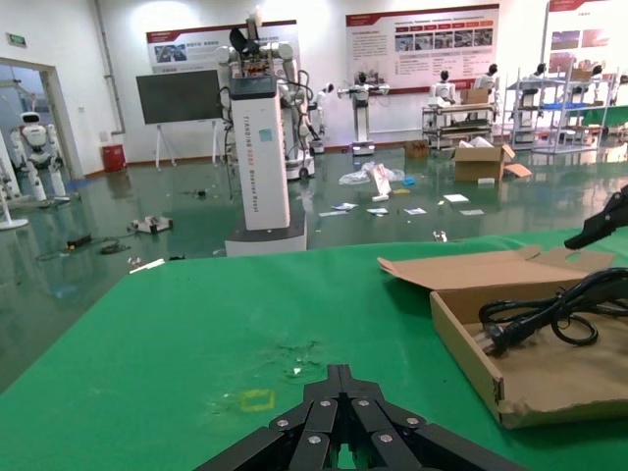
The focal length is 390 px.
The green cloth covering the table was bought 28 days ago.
I'm trying to tell which is farther from the camera, the box at pixel <471, 343> or the surface at <340, 69>. Answer: surface at <340, 69>
What is the depth value of the surface at <97, 356> in meters? Answer: 0.51
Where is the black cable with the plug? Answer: In the open cardboard box.
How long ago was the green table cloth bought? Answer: It was bought 28 days ago.
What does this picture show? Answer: A robot gripper over a green-covered table with an open cardboard box on it, in a large room with several robots, shelves and wall posters.
